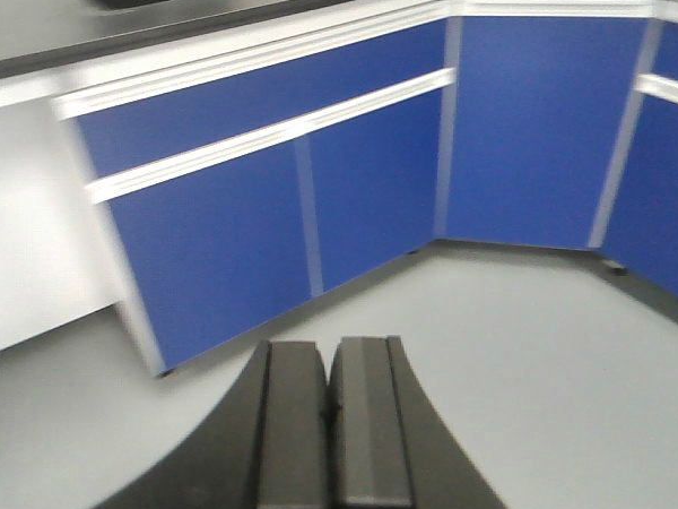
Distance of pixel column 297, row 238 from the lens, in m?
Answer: About 1.166 m
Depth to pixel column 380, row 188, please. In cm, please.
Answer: About 122.9 cm
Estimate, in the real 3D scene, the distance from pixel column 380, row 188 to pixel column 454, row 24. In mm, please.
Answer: About 364 mm
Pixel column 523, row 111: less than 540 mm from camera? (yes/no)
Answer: No
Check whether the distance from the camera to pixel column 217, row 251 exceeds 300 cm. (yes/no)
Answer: No
